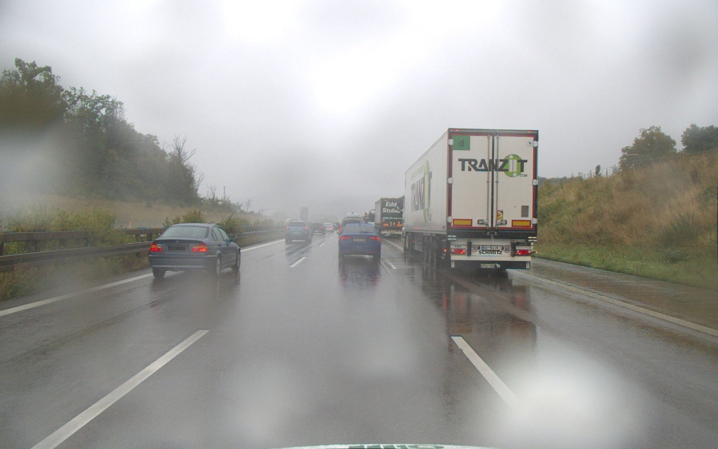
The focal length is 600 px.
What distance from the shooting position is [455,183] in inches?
670

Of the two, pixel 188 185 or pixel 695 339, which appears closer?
pixel 695 339

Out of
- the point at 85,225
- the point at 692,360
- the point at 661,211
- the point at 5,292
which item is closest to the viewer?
the point at 692,360

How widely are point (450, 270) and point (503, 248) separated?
1.64 m

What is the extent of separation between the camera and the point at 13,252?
13.3m

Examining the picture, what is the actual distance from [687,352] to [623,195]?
31.5 meters

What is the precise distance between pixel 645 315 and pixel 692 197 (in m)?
19.3

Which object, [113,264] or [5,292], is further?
[113,264]

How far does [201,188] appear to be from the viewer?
15229 mm

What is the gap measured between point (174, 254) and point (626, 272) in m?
14.1

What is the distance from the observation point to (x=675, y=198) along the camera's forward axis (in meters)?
29.0

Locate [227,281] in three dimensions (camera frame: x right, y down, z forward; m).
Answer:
(-3.43, 1.46, 15.14)

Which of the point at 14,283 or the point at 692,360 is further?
the point at 14,283

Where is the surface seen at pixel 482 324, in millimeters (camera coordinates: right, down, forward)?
(3318, 2773, 16985)

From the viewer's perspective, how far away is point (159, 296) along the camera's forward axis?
49.2 feet

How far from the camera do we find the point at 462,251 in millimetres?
17024

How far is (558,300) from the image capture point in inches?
656

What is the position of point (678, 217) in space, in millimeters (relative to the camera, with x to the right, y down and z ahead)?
(13376, -133, 25738)

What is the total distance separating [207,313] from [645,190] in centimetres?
2508

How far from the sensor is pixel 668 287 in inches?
687

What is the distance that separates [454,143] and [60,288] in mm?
10605

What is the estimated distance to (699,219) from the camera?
78.6ft

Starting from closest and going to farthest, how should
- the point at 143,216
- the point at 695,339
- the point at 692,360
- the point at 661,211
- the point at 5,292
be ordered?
the point at 692,360, the point at 695,339, the point at 5,292, the point at 143,216, the point at 661,211
